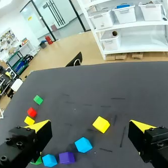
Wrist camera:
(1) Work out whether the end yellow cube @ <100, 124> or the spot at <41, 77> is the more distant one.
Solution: the spot at <41, 77>
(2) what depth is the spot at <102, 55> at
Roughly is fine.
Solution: 176 cm
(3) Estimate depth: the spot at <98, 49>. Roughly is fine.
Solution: 214 cm
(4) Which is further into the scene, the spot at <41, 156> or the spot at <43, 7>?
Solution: the spot at <43, 7>
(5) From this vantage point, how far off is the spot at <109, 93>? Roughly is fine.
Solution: 35 cm
